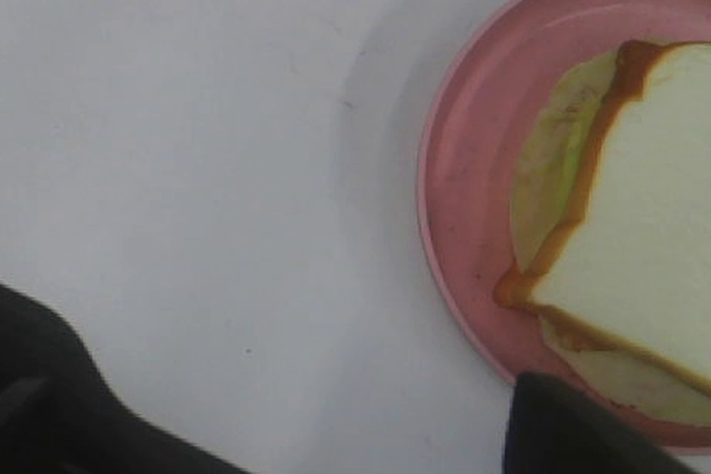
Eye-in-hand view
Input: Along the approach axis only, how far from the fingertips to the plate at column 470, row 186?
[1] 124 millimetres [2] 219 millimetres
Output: 2
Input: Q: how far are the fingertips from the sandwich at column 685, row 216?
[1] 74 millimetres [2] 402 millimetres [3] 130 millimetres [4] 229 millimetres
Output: 4
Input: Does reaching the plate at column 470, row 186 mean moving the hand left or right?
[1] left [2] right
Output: 2
